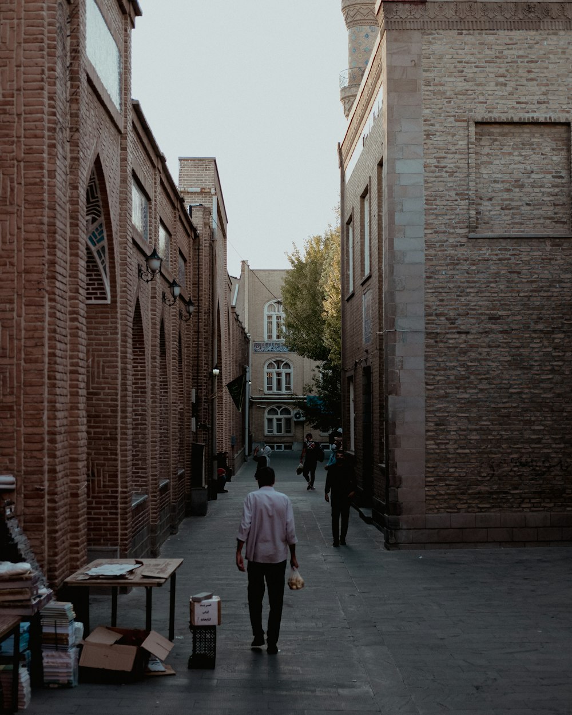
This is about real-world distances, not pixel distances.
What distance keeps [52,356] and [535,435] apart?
360 inches

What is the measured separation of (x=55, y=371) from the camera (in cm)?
762

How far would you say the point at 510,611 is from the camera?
30.9 feet

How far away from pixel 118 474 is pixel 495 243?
24.5ft

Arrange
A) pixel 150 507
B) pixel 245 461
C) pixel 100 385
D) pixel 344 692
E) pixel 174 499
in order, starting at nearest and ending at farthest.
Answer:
pixel 344 692 < pixel 100 385 < pixel 150 507 < pixel 174 499 < pixel 245 461

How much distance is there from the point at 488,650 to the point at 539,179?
9.09m

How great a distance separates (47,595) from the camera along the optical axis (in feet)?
21.5

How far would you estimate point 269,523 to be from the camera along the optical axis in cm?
769

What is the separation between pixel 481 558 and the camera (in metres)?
13.1

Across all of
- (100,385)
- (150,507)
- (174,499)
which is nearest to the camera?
(100,385)

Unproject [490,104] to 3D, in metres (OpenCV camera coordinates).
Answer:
(3.41, -4.21, 14.38)

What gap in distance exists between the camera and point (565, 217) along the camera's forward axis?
1444 cm

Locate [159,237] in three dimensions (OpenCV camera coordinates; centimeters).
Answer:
(-227, -216, 1545)

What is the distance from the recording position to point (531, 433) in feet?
46.7

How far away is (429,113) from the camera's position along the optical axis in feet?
47.2

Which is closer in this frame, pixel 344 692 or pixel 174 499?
pixel 344 692

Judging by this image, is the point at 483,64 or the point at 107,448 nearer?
the point at 107,448

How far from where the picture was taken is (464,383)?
1422 cm

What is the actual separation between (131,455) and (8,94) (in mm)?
5260

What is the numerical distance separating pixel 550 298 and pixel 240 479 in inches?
788

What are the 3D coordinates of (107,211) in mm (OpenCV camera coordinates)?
(-2132, -1742, 10312)

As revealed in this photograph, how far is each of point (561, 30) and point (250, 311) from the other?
42.3 meters

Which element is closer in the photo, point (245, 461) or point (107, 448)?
point (107, 448)
